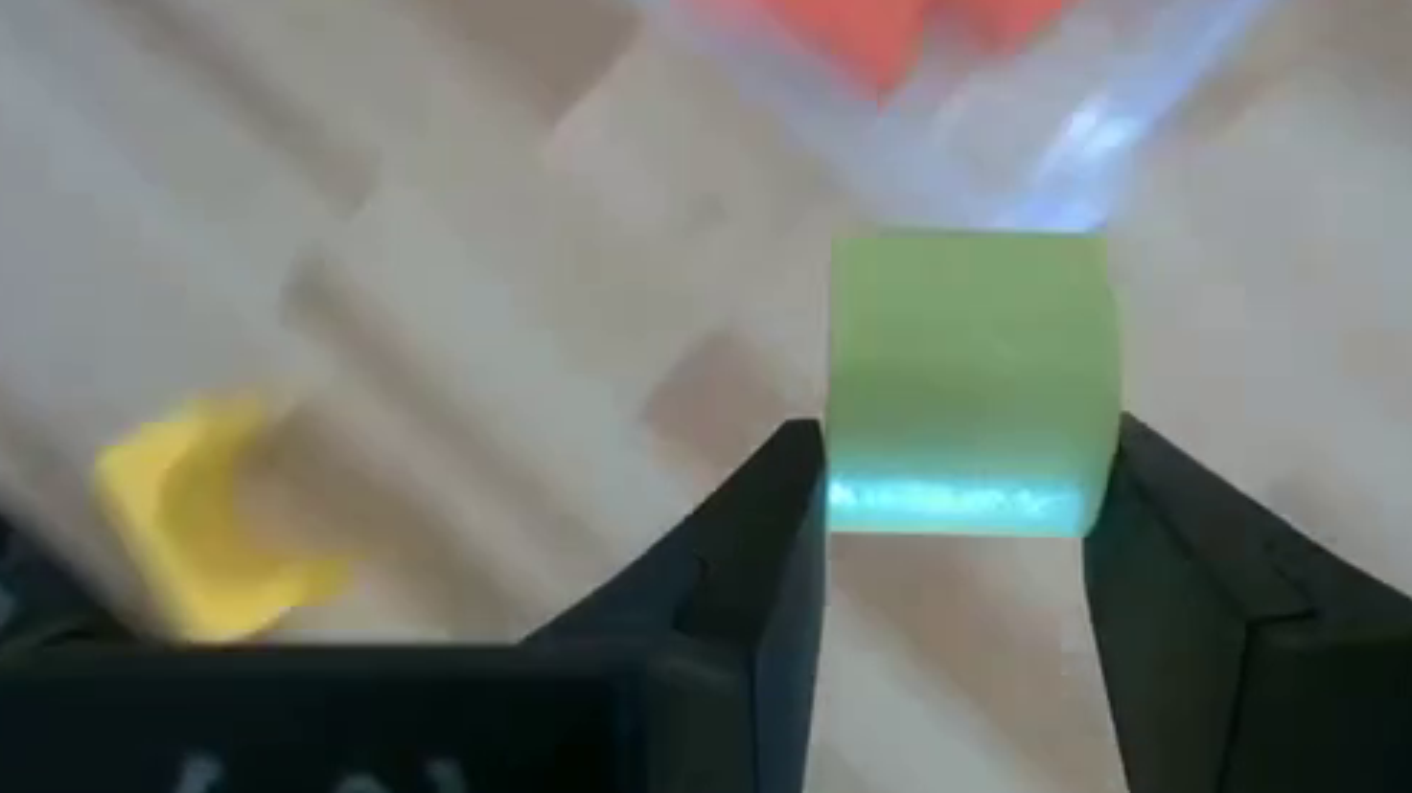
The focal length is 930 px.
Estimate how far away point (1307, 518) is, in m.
0.281
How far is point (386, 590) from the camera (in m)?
0.263
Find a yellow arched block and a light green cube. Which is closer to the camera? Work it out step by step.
Yellow arched block: at (234, 584), depth ~ 23.9 cm
Light green cube: at (976, 400), depth ~ 8.9 cm
Depths: 8.9 < 23.9
Closer to the camera: light green cube
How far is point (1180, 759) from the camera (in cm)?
7.1
